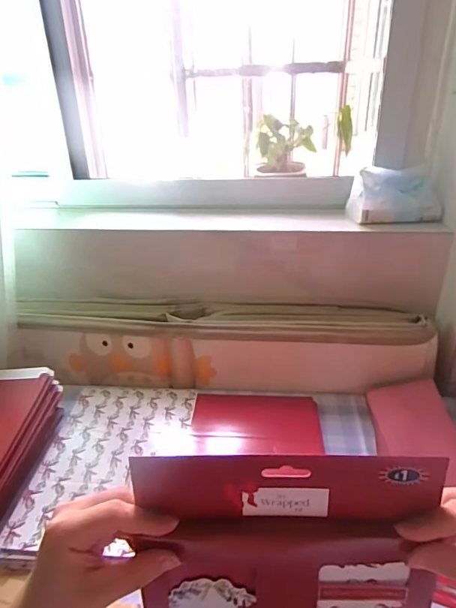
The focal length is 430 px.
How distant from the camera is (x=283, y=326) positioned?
0.644 metres

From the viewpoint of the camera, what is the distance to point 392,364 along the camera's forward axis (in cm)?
64.8

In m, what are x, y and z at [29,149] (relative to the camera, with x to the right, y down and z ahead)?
(-0.312, -0.242, 0.675)

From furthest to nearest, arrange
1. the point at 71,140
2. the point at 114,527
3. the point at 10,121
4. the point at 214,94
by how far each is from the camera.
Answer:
the point at 214,94, the point at 71,140, the point at 10,121, the point at 114,527

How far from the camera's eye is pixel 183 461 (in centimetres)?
27.6

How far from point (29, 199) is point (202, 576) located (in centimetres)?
60.5

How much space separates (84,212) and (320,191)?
1.557 feet

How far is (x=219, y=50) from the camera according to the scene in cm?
96.8

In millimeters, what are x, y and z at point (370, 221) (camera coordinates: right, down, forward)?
(225, -130, 678)

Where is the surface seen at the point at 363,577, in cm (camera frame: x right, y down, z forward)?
(8.7, 17.5, 27.4)

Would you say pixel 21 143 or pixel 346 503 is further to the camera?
pixel 21 143

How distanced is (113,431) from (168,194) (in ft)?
1.645

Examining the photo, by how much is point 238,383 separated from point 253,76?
71.1cm

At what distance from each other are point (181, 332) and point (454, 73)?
0.569 m

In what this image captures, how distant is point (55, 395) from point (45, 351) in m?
0.115

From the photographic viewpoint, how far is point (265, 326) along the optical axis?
650 millimetres

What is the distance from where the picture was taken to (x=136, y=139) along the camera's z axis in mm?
964

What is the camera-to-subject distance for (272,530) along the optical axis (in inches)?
11.05

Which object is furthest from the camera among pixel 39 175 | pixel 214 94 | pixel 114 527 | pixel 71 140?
pixel 214 94

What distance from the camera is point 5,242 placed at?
0.625 m

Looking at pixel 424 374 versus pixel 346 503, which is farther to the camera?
pixel 424 374

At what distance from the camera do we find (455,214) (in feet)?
2.073

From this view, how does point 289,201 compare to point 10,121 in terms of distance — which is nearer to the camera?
point 10,121
